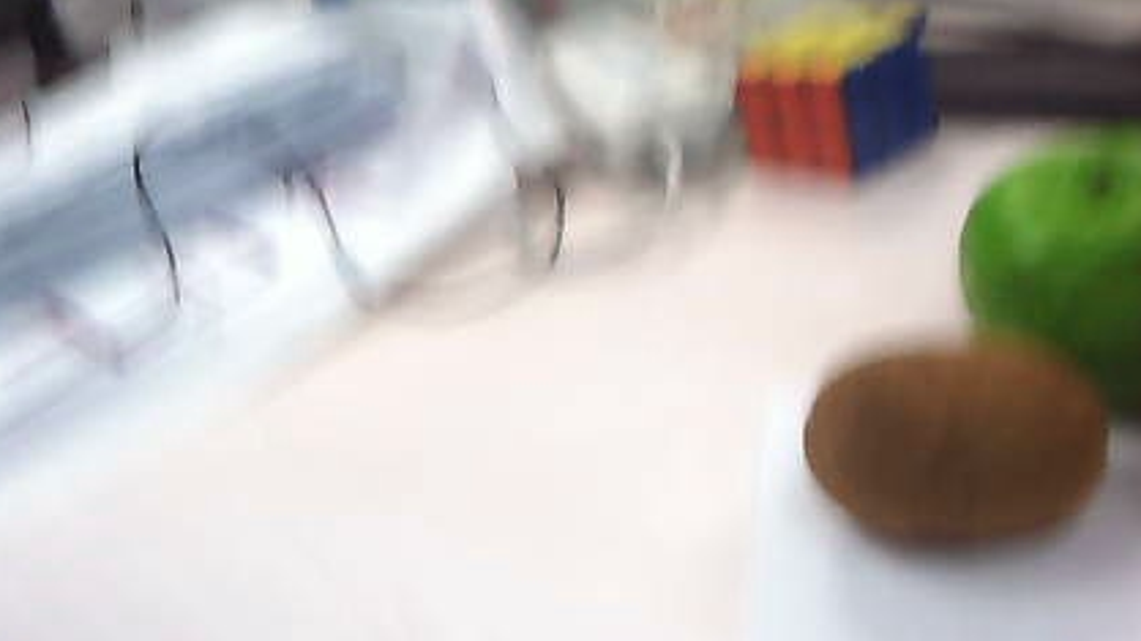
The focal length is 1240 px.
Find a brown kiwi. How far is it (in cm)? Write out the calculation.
Location: (940, 443)
Opposite edges: (947, 348), (968, 543)
Apparent span = sqrt((968 - 947)^2 + (543 - 348)^2) = 196 px
Real span: about 4.9 cm
Distance = focal length * real span / apparent span = 1240 * 4.9 / 196 = 31.0 cm
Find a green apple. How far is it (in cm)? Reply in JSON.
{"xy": [1079, 238], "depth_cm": 32.8}
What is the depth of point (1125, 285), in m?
0.324
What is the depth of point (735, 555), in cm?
34.5
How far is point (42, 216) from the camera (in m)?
0.606
